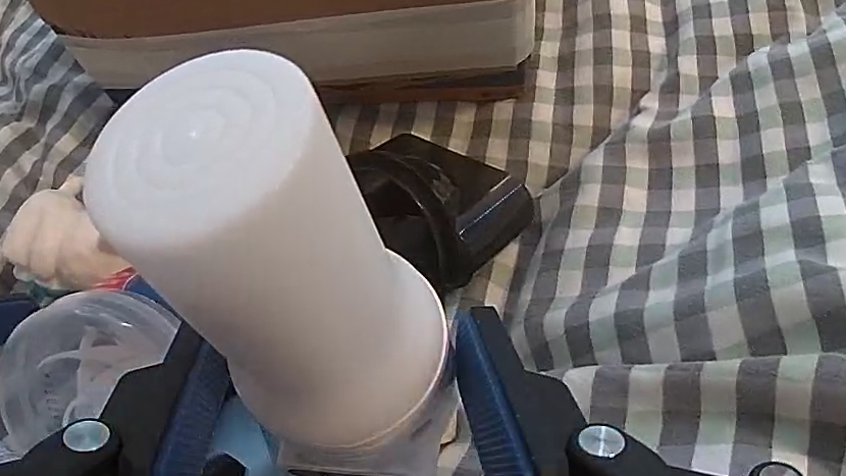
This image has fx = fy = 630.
[request] If the white tube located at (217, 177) were spun around to face directly away from the white plush toy, which side of the picture would it be facing, left or right?
[reply] Right.
[request] In 'the white tube is ___ the camera than the white plush toy', which phrase, farther from or closer to, would make the sentence right?
[reply] Closer to.
[request] In which direction, rightward or leftward from the camera, would a sideways sweep of the white plush toy bring it into contact with the white tube?
[reply] Rightward.
[request] If this scene were split into depth-ordered layers for compositing, would the layer for the white tube sit below the layer for the white plush toy?
[reply] No.
